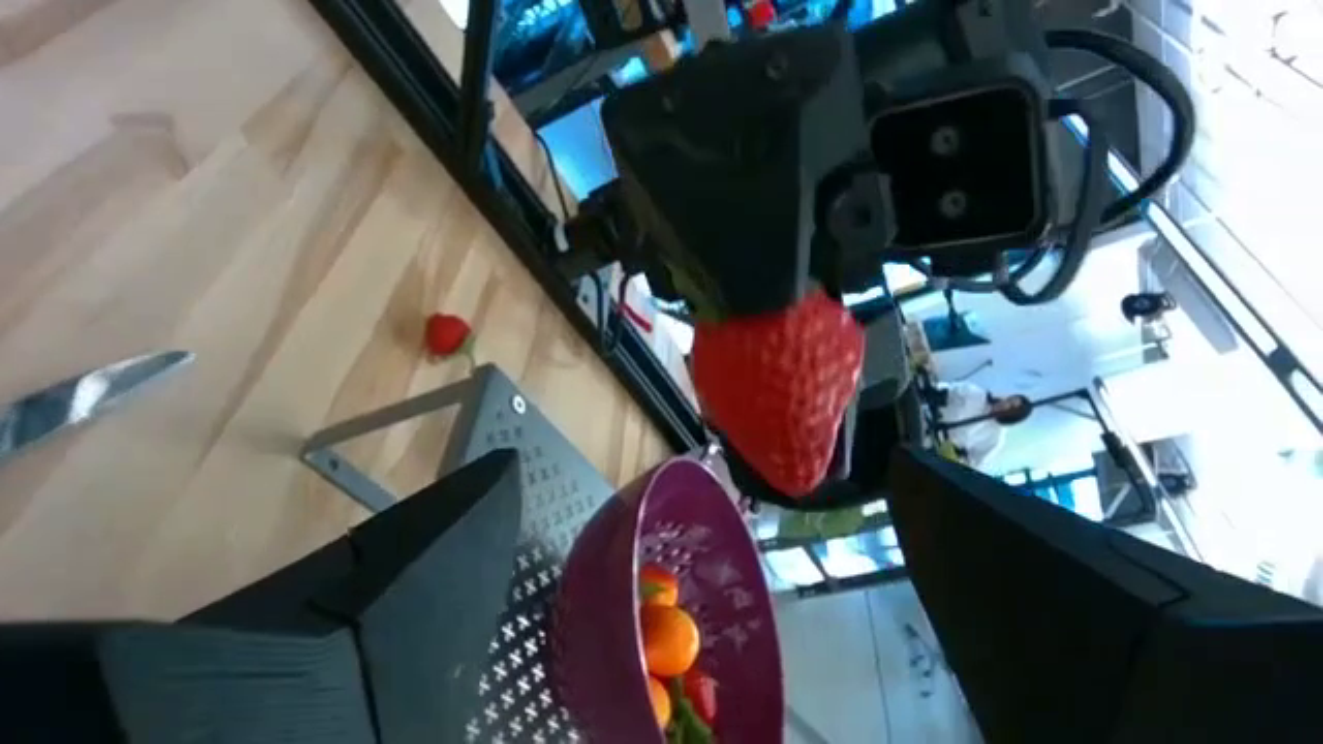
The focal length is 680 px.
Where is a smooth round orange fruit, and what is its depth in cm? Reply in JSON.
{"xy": [668, 627], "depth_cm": 30.4}
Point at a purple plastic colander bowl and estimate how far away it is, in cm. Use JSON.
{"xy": [668, 523], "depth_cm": 34.5}
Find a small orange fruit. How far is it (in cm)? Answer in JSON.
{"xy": [658, 581], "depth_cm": 32.6}
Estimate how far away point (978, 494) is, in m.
0.084
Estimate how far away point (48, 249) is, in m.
0.290
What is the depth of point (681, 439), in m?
0.818
